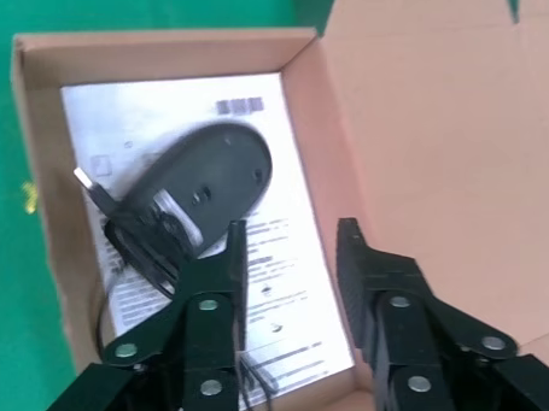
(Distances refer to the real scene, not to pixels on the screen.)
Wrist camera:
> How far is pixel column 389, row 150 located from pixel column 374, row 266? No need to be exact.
Roughly 9 inches
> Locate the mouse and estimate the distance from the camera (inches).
column 214, row 169, 12 inches
